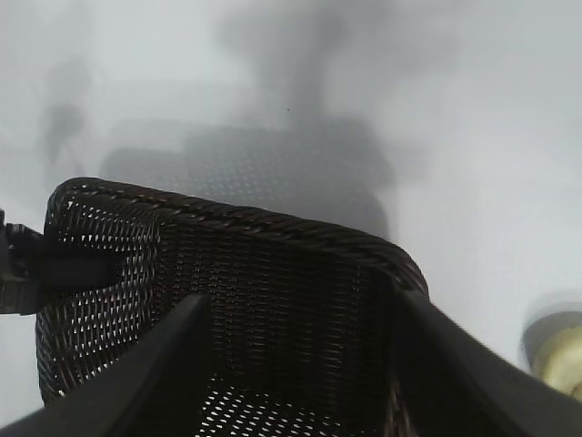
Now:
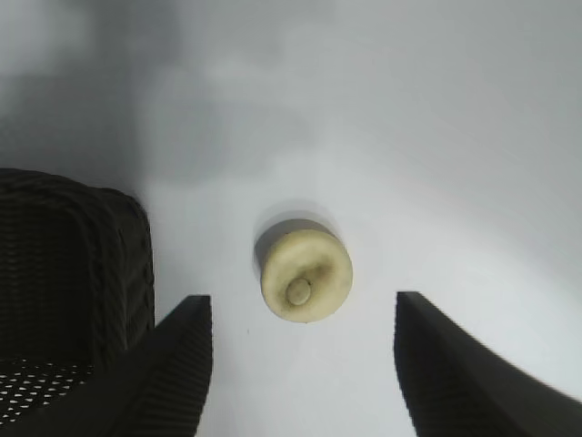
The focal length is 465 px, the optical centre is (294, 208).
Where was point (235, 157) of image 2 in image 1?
[512, 235]
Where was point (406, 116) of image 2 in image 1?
out of view
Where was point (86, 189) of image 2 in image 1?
[404, 255]
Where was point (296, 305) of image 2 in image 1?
out of view
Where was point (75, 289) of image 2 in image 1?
[324, 337]
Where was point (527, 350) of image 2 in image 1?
out of view
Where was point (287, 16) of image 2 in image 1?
out of view
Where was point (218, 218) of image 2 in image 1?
[484, 296]
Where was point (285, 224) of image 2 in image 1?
[566, 316]
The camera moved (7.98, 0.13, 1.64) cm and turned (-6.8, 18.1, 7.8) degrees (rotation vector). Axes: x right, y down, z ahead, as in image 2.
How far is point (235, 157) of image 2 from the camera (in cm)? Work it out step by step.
Match in image 1: (512, 235)
Lens distortion: small
With the camera's turn undone = (512, 235) rotated by (6.8, -18.1, -7.8) degrees = (350, 162)
Parallax in x = 350 - 235 = 115 px
Pixels from centre = 350 - 294 = 56 px
Depth = (focal length * move right - pixels from centre * move ahead) / parallax = (465 * 7.98 - 56 * 1.64) / 115 = (3710.7 - 91.84) / 115 = 3618.86 / 115 = 31.5 cm
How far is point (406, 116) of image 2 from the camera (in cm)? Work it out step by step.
Match in image 1: out of view, so can't triangulate
Depth ~ 30.1 cm
